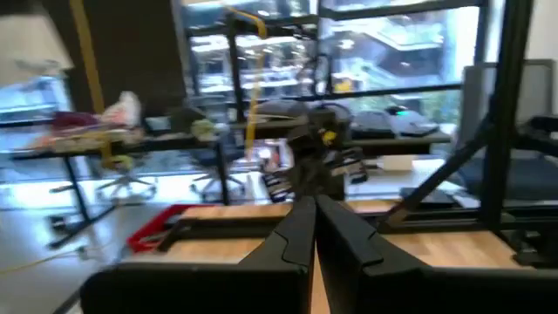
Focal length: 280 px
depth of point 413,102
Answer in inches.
Close to 132.4 in.

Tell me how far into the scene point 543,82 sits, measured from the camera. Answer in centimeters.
167.3 cm, roughly.

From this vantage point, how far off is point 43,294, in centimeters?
170.2 cm or so.

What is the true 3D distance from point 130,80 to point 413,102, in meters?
Straight line: 3.313 m.

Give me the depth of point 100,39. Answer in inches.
It's about 120.7 in away.

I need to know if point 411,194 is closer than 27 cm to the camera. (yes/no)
no

